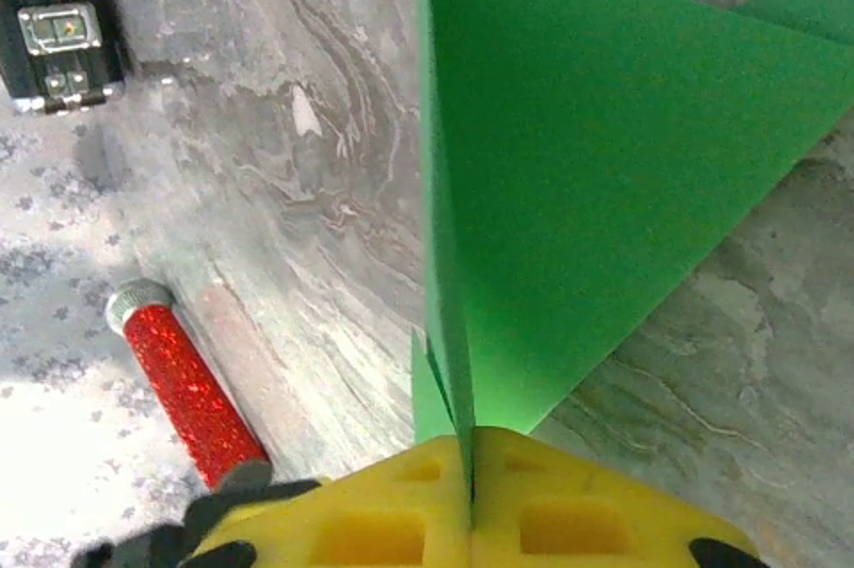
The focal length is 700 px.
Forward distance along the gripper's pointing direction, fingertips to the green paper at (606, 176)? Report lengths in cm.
It's 2.9 cm.
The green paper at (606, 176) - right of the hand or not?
Yes.
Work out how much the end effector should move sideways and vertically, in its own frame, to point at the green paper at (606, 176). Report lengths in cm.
The gripper should go 2.1 cm right and 3.0 cm up.
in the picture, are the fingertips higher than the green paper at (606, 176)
No.
